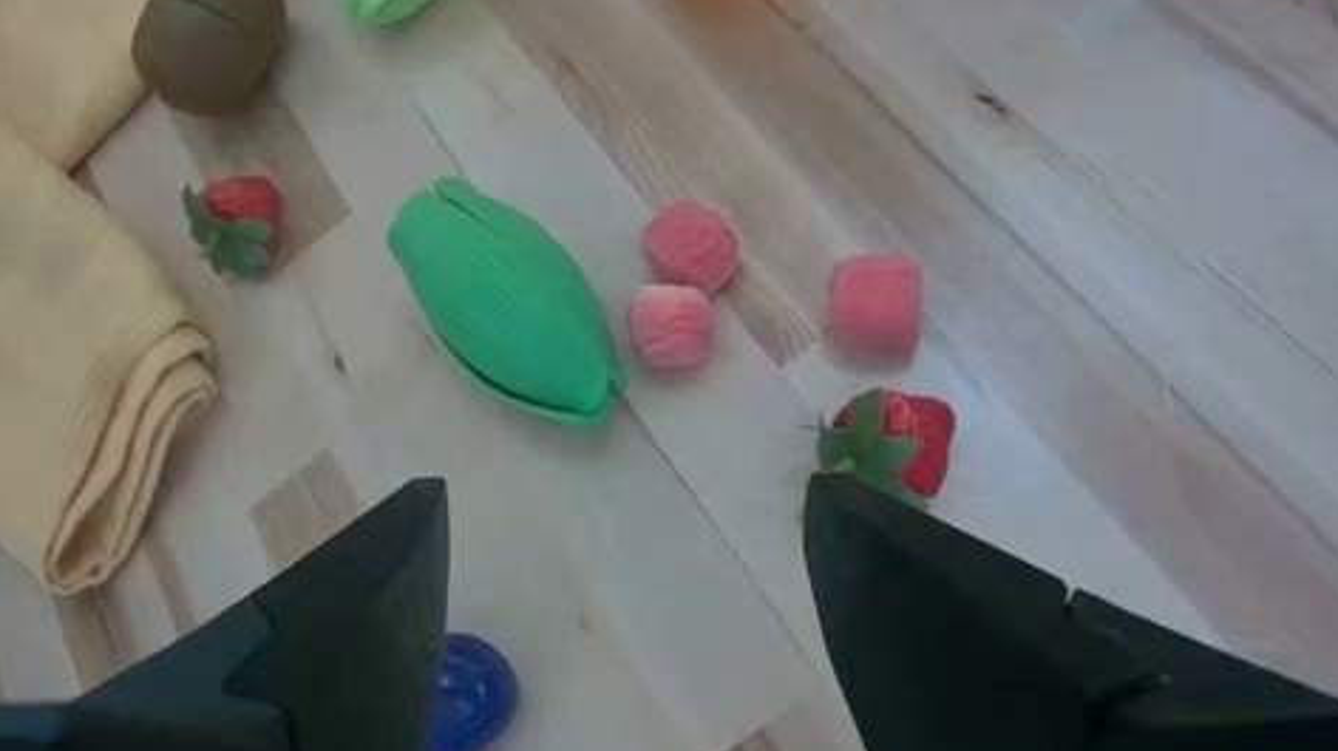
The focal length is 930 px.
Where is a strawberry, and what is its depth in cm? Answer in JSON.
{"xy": [888, 440], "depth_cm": 23.8}
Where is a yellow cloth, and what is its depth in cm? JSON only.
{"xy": [24, 349], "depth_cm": 36.1}
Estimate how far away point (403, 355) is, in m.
0.326
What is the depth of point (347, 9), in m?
0.352
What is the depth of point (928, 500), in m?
0.243
